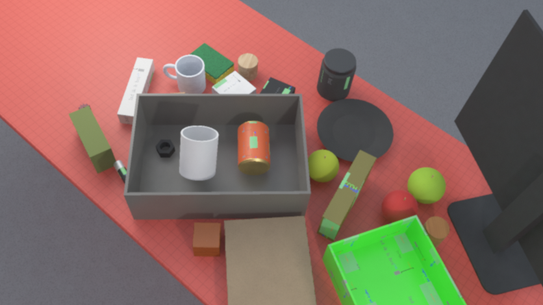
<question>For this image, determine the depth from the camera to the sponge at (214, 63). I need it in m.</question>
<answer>About 1.34 m.</answer>
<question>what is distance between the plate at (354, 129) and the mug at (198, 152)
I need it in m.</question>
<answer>About 0.43 m.</answer>
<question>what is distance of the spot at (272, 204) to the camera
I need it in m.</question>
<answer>About 1.09 m.</answer>
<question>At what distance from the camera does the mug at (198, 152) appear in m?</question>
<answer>About 1.06 m.</answer>
